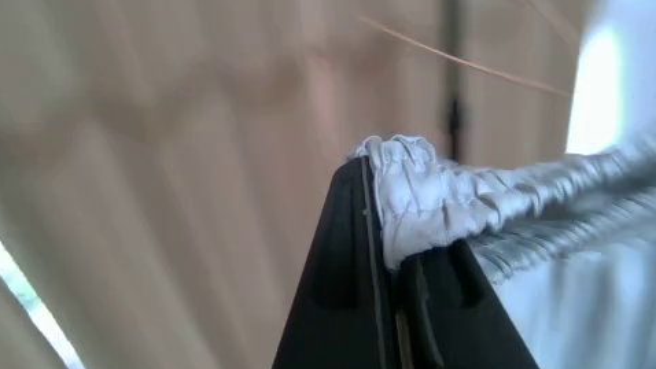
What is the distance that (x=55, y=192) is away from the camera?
2.290 ft

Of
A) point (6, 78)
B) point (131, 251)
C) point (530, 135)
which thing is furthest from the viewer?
point (530, 135)

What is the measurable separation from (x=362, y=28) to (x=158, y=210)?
48.9 cm

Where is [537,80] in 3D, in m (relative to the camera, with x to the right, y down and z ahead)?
(0.532, -0.266, 1.123)

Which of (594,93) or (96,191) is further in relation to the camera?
(594,93)

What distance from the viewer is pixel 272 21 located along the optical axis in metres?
0.750

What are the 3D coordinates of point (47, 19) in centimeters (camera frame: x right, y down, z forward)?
(-36.9, -21.7, 60.4)

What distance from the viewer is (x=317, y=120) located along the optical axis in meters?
0.859

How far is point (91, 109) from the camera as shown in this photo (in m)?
0.667

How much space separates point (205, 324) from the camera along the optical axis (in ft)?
2.948

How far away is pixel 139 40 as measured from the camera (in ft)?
2.196

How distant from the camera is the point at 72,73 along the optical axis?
2.103 ft

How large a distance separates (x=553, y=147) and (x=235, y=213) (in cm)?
94.1

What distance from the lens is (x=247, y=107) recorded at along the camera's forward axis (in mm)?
784

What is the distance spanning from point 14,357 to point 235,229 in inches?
16.37

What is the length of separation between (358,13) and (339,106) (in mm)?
172

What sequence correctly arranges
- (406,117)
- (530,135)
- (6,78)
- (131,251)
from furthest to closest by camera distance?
1. (530,135)
2. (406,117)
3. (131,251)
4. (6,78)

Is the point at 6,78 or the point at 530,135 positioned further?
the point at 530,135

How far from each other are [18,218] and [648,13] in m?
1.405

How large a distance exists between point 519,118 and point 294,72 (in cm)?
65.2

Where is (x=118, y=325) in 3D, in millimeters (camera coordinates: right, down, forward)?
(-382, 259, 828)

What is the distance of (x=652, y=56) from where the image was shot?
1.106 m

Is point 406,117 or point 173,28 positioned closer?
point 173,28
